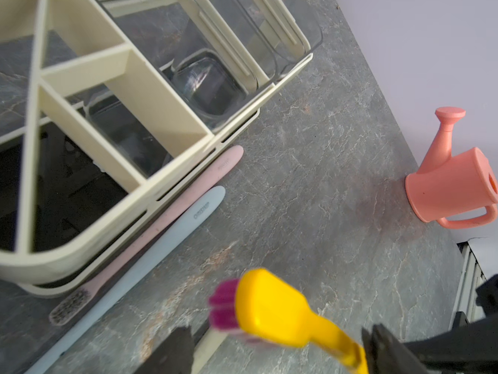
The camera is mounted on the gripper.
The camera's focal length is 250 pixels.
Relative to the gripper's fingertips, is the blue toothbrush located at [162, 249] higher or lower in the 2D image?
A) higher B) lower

A)

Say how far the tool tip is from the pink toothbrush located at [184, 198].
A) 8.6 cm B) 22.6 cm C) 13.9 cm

C)

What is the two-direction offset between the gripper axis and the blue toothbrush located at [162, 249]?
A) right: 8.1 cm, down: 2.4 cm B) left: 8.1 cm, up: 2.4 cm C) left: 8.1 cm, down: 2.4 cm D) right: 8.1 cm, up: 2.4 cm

C)

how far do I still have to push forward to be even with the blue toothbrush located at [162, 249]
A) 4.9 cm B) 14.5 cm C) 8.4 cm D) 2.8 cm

C)

